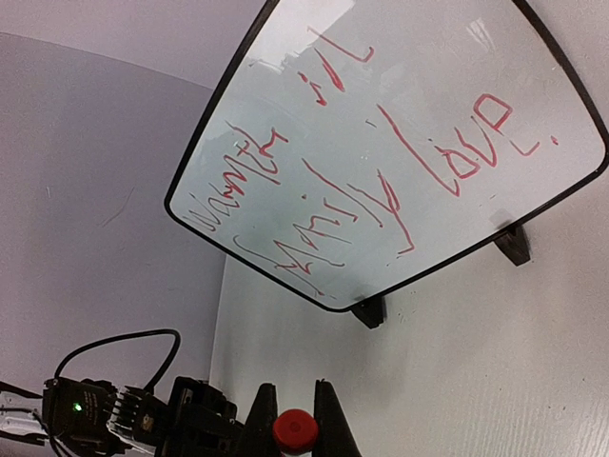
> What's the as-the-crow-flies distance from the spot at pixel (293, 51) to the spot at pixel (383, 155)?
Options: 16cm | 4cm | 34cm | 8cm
8cm
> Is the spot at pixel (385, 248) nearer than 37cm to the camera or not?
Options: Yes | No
Yes
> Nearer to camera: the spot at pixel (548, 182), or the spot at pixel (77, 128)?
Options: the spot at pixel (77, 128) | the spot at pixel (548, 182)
the spot at pixel (548, 182)
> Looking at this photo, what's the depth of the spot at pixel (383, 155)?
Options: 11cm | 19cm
19cm
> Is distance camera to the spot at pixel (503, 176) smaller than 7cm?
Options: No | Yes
No
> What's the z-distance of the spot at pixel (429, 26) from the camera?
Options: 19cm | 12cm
12cm
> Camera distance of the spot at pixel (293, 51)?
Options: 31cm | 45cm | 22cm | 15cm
15cm
